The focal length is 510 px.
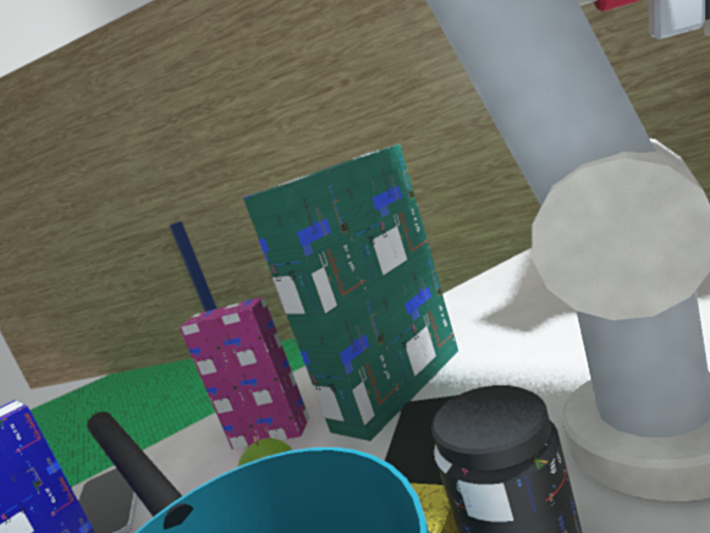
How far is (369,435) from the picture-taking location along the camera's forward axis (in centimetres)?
53.9

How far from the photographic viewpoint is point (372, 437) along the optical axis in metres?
0.542

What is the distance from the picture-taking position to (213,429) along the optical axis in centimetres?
68.6

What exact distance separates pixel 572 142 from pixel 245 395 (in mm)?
442

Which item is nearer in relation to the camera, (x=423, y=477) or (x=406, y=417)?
(x=423, y=477)

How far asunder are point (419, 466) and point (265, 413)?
0.692ft

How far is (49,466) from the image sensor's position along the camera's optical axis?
1.377 ft

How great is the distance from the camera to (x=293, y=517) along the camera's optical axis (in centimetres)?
36.1

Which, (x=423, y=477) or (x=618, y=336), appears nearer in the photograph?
(x=618, y=336)

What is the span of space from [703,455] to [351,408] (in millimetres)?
314

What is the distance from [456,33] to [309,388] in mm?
514

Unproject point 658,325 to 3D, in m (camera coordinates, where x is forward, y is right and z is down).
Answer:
(0.342, 0.206, 0.041)

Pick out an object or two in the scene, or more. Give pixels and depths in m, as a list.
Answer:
- box (246, 373): 0.582 m
- jar (507, 482): 0.274 m

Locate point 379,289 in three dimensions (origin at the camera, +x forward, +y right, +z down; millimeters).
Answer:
(568, 27, 26)

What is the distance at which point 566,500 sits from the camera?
29.2 centimetres

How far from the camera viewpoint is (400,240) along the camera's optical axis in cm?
60.3

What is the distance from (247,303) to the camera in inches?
23.02
